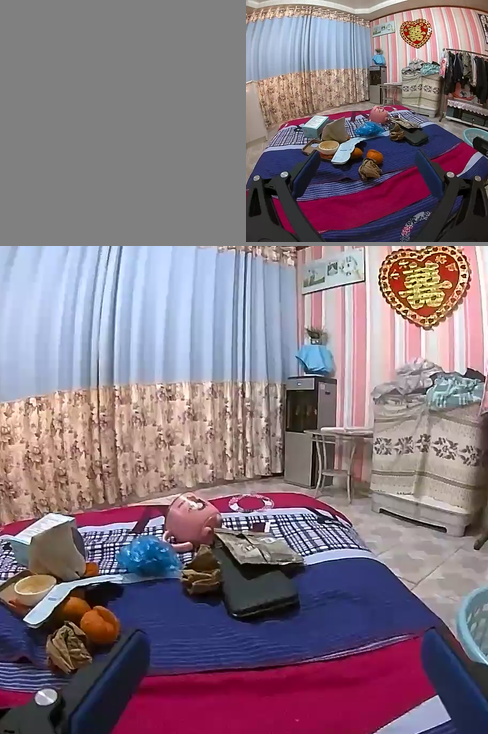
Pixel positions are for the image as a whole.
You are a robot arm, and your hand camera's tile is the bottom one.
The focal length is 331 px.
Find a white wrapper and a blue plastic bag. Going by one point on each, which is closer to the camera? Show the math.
White wrapper: at (54, 600), depth ≈ 29.7 cm
Blue plastic bag: at (150, 555), depth ≈ 40.0 cm
Comparison: 29.7 < 40.0
Answer: white wrapper
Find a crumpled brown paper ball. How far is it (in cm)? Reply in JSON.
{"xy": [69, 647], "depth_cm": 23.9}
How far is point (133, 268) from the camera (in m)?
1.764
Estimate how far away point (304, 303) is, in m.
2.804
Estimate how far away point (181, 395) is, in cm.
246.9
